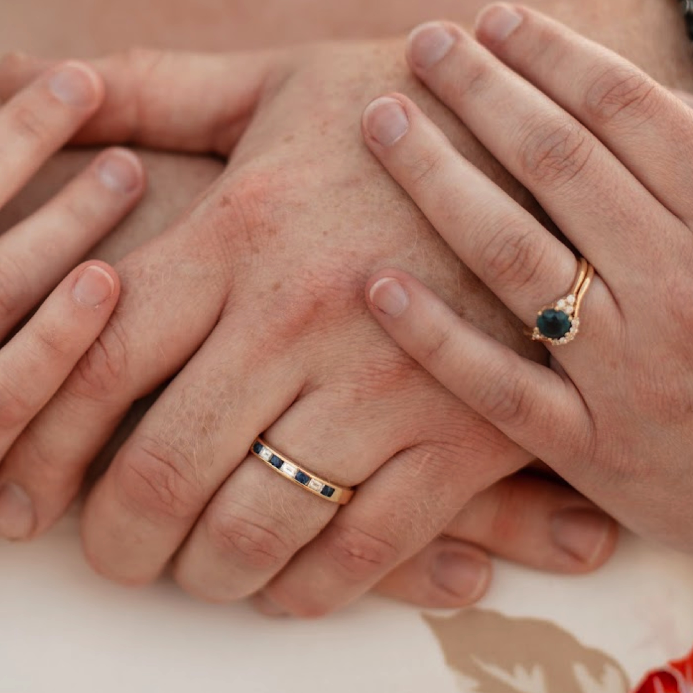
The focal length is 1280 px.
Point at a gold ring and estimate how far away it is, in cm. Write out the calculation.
Location: (300, 474)
Opposite edges: (251, 447), (348, 501)
Apparent span = √((348 − 251)² + (501 − 447)²) = 111 px
True span ≈ 2.1 cm
Distance = focal length × true span ÷ apparent span = 1280 × 2.1 ÷ 111 = 24.2 cm
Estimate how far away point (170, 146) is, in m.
0.287
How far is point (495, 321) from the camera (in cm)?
24.5
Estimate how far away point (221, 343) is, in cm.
24.3
